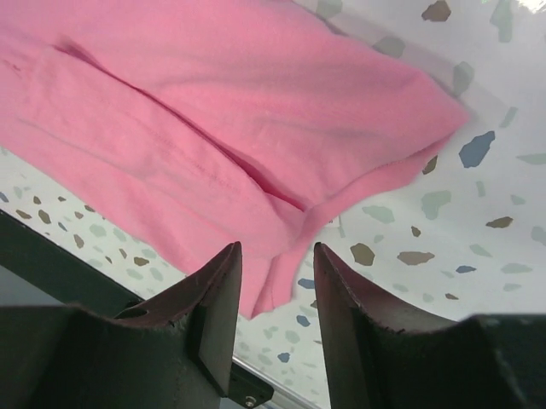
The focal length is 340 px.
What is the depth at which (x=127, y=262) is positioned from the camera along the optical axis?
0.338 m

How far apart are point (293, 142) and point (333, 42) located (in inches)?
2.35

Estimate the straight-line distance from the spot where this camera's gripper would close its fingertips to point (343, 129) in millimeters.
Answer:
78

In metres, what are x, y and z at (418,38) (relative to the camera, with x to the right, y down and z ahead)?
(0.063, -0.078, 0.152)

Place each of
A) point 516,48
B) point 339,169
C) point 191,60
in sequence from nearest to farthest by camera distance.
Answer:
point 516,48 → point 191,60 → point 339,169

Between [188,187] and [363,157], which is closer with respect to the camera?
[363,157]

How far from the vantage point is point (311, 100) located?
0.580 ft

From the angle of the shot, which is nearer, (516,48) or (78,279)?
(516,48)

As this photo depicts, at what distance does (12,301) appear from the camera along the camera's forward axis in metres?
0.485

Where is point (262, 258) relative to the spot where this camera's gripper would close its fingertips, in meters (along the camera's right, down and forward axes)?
(-0.012, 0.019, 0.106)

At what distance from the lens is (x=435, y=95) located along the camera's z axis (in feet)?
0.521

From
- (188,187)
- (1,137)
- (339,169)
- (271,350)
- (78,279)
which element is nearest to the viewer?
(339,169)

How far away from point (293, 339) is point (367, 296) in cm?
26.2

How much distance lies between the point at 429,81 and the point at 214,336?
0.145 meters

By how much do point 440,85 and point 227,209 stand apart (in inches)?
5.79

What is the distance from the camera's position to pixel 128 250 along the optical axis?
32.5 centimetres

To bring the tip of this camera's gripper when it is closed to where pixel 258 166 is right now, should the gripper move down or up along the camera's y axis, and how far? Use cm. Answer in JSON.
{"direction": "up", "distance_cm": 4.5}

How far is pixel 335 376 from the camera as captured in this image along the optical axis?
3.62 inches

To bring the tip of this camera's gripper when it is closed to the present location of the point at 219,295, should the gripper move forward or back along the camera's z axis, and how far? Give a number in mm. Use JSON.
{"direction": "back", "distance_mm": 55}

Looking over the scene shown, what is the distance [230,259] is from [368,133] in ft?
0.343

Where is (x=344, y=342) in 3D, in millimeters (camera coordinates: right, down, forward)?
(15, 32, 80)

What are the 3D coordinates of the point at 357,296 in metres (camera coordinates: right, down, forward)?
(0.020, 0.022, 0.086)

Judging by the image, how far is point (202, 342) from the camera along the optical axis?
7.5cm

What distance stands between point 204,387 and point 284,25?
0.155 m

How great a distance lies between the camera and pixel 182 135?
0.212 meters

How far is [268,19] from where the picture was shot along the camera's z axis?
15.9 centimetres

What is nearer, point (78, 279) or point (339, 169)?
point (339, 169)
